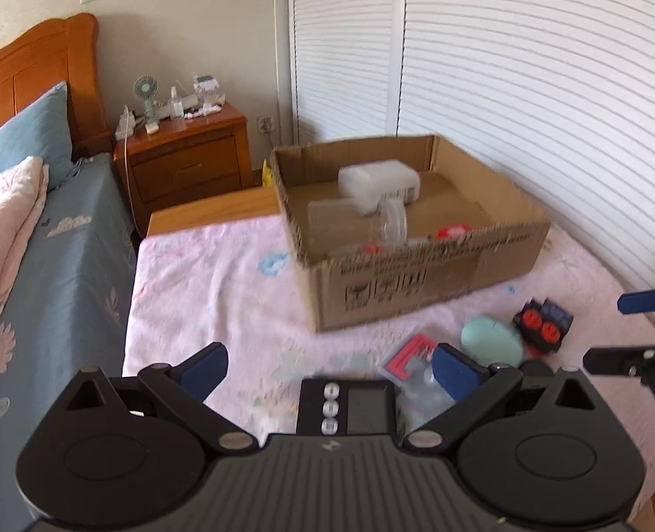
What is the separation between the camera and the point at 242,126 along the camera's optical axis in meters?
1.016

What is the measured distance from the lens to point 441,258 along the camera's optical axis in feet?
0.807

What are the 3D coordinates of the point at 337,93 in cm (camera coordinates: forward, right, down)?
(105.2, 3.4, -62.9)

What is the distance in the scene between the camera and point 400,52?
67.5 centimetres

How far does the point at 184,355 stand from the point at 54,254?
52.7cm

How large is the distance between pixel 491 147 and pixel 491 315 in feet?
1.507

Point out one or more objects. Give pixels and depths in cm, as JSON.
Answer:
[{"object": "wooden nightstand", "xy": [185, 161], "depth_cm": 98.6}, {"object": "small green fan", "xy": [145, 90], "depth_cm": 92.3}]

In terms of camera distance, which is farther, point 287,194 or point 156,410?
point 287,194

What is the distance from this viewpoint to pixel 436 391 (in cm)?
17.7

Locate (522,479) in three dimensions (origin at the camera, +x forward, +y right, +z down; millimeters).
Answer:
(42, 36, 40)

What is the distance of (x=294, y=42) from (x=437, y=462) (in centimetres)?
154.2

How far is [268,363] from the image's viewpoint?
0.809ft

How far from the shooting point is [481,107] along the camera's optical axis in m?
0.552

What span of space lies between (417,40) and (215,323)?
75.1 cm

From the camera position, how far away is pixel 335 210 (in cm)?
29.2

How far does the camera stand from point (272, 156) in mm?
374

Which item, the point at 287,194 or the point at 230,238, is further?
the point at 287,194

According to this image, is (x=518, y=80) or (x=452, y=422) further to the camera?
(x=518, y=80)
